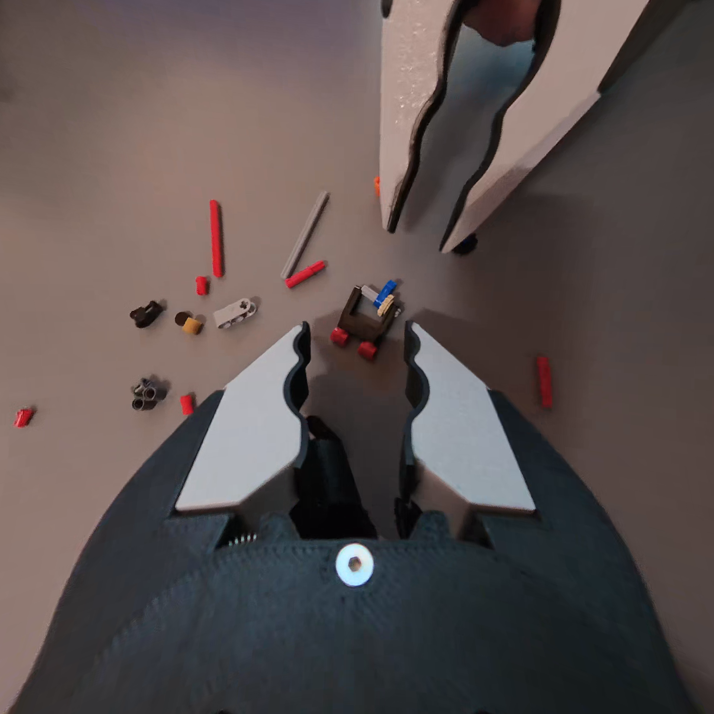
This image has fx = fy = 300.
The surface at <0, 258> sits 19.4 centimetres from the camera.
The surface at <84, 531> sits 16.0 centimetres from the camera.
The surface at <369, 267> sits 16.4 centimetres from the camera.
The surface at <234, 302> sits 17.0 centimetres from the camera.
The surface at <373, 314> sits 16.0 centimetres from the camera.
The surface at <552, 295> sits 15.0 centimetres from the camera.
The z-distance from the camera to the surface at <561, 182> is 15.8 centimetres.
